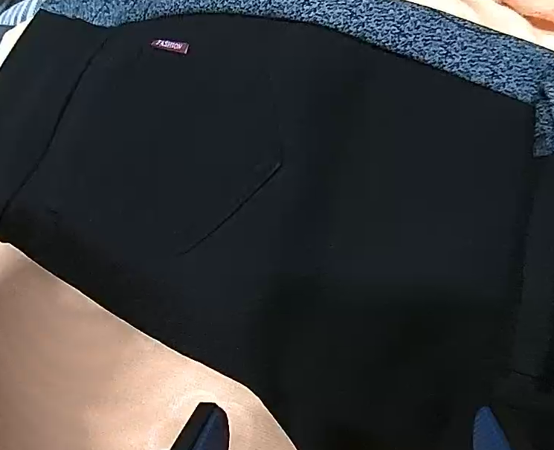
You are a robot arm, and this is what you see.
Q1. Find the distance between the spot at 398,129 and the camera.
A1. Approximately 18.1 centimeters.

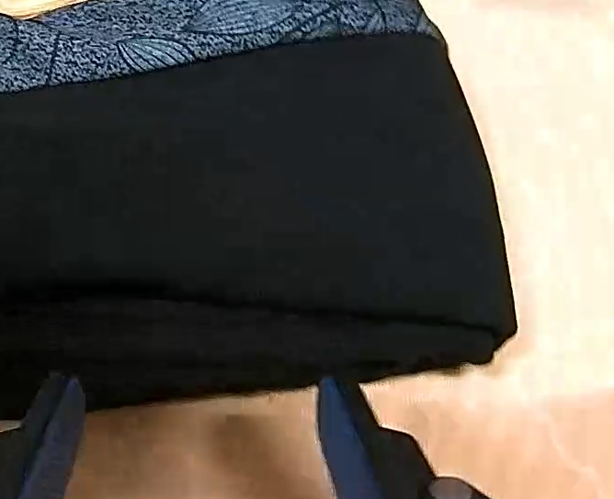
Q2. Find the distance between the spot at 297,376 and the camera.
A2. Approximately 16.0 centimeters.

